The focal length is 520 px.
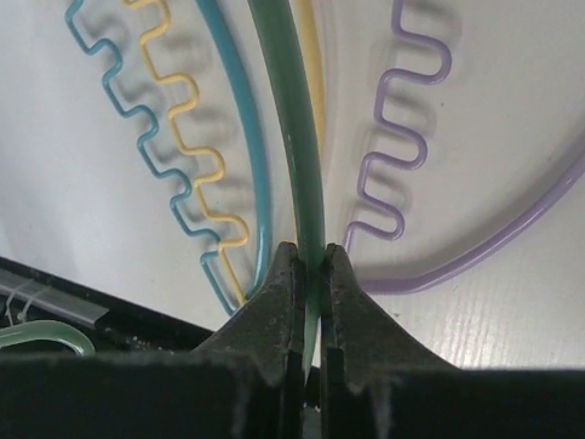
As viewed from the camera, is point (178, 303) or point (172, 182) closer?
point (172, 182)

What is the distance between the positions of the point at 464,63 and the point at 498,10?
29mm

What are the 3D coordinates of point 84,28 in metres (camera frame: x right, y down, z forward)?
(-0.141, -0.130, 0.355)

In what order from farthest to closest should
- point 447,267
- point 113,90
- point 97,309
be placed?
1. point 97,309
2. point 113,90
3. point 447,267

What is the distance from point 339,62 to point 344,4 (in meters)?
0.030

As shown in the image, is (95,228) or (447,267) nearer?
(447,267)

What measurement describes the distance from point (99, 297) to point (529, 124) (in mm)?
407

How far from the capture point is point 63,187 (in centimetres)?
44.6

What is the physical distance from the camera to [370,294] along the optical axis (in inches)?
13.32

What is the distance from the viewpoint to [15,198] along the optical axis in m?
0.488

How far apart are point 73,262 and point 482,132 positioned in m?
0.386

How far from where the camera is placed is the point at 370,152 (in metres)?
0.293

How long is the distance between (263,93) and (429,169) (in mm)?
108

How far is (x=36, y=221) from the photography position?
48.7cm

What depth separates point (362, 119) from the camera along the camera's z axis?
286 millimetres

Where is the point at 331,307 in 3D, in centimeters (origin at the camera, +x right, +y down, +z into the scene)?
(0.7, 1.6, 9.8)

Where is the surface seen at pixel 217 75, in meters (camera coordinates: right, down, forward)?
(-0.046, -0.088, 0.319)

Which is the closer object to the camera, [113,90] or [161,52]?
[161,52]

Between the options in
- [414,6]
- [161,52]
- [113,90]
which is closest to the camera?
[414,6]

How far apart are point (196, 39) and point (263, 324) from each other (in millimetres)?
264

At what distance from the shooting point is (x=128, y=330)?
0.496m

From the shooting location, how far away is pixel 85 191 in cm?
43.4

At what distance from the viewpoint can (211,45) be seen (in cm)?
31.2
